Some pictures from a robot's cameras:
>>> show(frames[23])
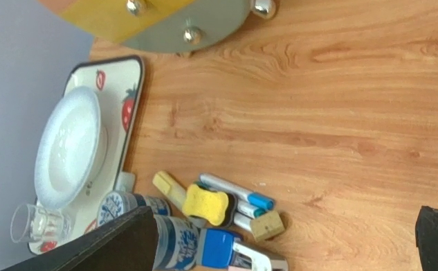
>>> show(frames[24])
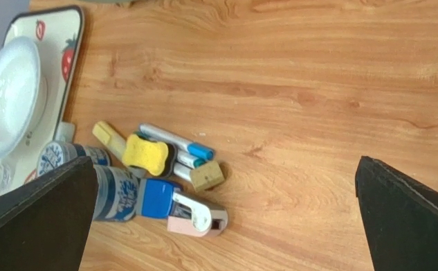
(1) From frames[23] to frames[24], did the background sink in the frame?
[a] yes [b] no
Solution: b
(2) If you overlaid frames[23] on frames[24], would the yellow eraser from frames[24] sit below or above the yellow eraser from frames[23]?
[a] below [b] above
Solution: b
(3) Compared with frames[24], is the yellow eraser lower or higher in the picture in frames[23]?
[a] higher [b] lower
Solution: b
